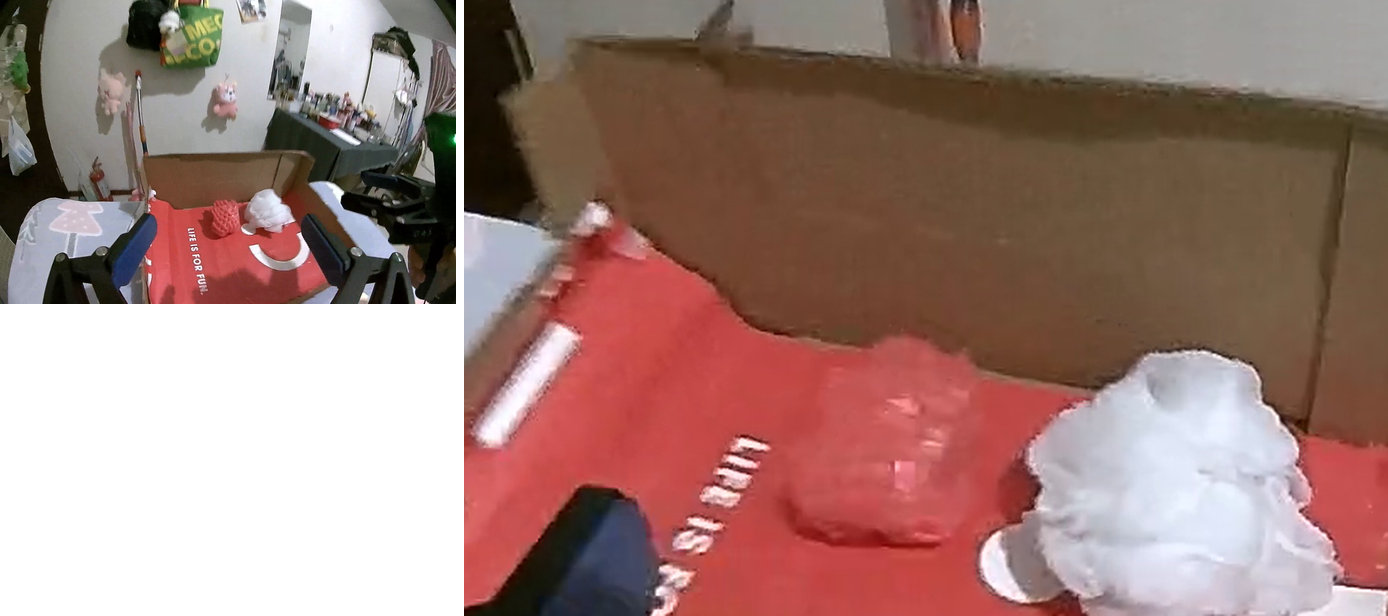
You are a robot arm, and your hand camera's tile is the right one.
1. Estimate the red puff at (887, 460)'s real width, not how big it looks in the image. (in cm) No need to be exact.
Roughly 6cm.
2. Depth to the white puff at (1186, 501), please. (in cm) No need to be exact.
Roughly 28cm.
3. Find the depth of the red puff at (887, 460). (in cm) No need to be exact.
Roughly 32cm.
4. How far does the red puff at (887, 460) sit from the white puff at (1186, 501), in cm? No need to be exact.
Roughly 10cm.
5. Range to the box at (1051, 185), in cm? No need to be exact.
Roughly 33cm.
